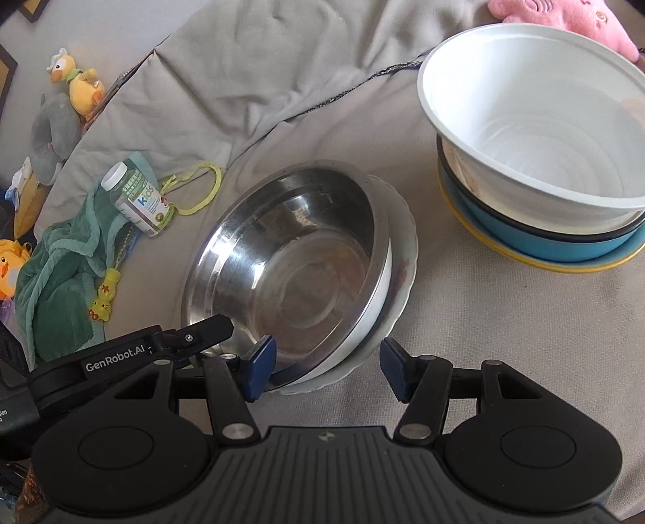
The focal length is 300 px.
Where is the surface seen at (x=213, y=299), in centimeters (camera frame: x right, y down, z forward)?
(-9.6, 2.4, 24.1)

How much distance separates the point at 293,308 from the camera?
0.681ft

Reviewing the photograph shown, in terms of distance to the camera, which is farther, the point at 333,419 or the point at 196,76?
the point at 196,76

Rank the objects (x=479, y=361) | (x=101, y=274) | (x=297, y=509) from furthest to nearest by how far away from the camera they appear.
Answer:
(x=101, y=274)
(x=479, y=361)
(x=297, y=509)

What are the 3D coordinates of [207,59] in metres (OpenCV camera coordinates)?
(-0.215, -0.380, 0.410)

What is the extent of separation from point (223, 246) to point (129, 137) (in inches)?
21.77

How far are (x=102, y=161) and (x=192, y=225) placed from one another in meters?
0.422

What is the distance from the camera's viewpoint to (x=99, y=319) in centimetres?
45.7

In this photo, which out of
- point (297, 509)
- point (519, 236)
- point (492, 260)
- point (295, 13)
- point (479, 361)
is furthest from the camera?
point (295, 13)

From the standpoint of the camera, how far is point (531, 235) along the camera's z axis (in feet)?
0.364

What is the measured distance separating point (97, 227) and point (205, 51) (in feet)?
1.406

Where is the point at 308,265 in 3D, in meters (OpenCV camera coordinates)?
(-0.014, -0.004, 0.215)

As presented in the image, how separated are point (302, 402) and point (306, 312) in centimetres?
7.5

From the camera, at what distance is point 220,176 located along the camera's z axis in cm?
52.8

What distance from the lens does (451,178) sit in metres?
0.146

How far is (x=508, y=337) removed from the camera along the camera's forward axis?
0.163 metres

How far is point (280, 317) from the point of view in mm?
209

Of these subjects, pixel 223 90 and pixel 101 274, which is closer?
pixel 223 90

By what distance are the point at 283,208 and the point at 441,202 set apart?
128 millimetres

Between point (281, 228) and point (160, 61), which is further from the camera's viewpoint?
point (160, 61)

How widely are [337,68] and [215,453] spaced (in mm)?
527

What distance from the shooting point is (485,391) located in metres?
0.069

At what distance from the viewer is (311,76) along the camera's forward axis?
437 mm
